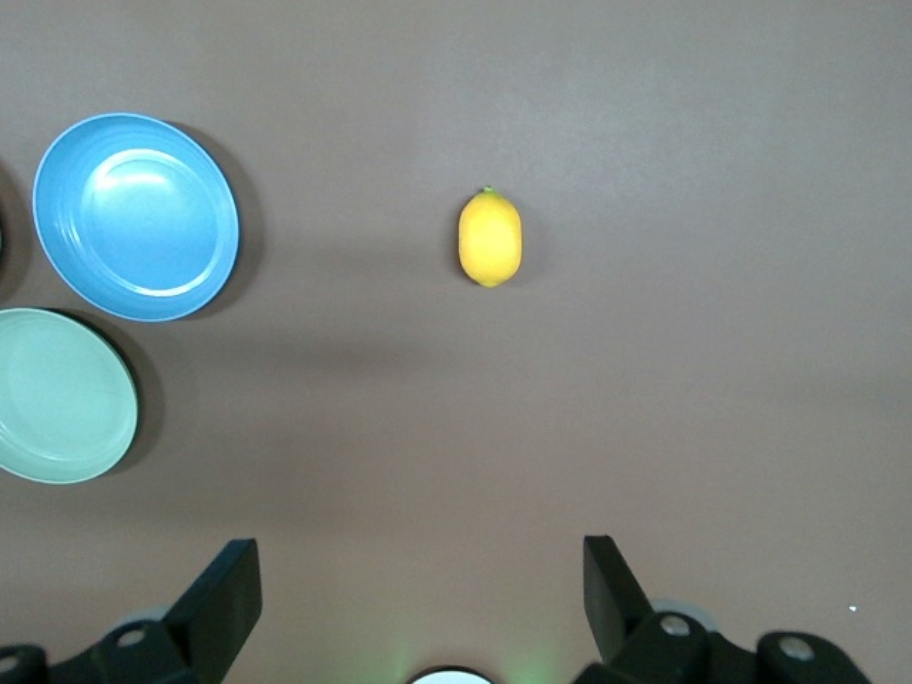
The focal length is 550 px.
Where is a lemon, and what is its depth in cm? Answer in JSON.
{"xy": [489, 220], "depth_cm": 48.9}
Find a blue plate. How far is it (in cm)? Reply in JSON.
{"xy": [134, 203], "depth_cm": 54.0}
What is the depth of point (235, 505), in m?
0.635
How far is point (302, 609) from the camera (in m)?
0.670
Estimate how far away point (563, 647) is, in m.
0.675
